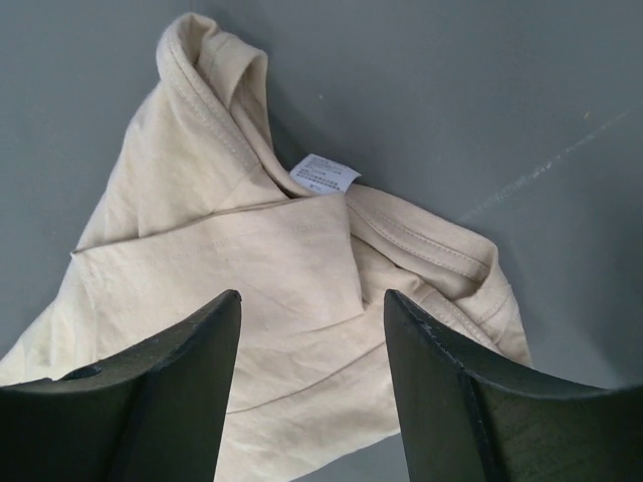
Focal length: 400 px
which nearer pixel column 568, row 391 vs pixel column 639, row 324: pixel column 568, row 391
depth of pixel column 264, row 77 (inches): 8.3
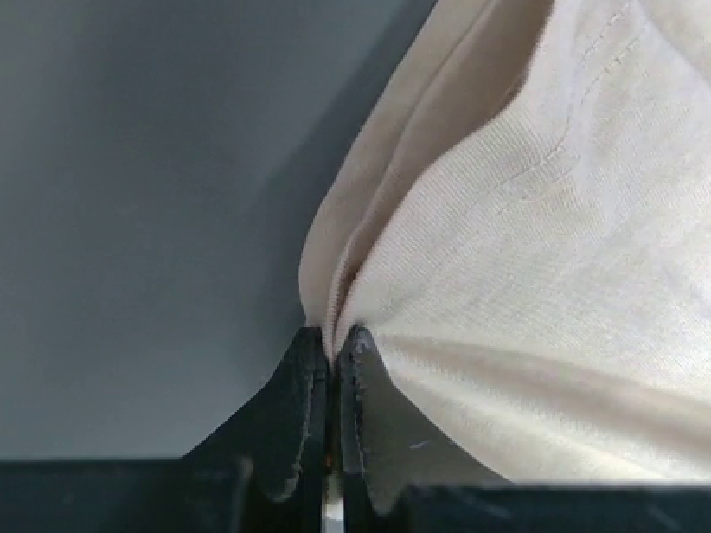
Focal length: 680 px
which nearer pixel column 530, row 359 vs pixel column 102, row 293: pixel column 102, row 293
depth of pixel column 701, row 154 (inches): 6.0
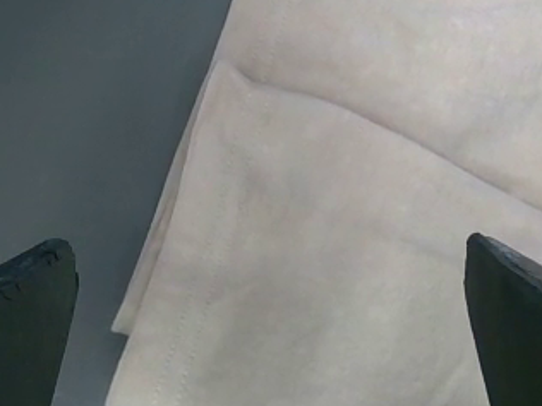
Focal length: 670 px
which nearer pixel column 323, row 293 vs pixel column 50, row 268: pixel column 50, row 268
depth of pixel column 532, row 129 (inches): 9.9
